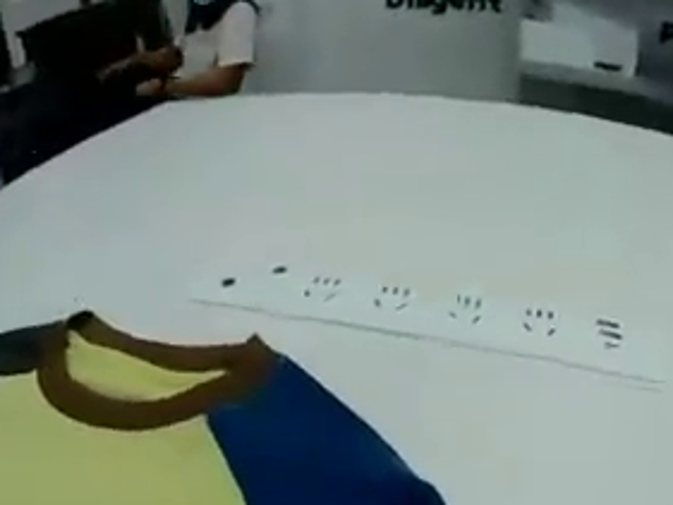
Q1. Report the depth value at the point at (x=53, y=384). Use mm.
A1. 232

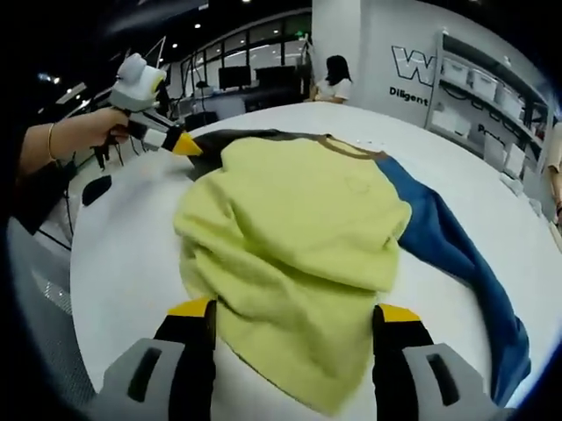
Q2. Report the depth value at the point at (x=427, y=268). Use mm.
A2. 134

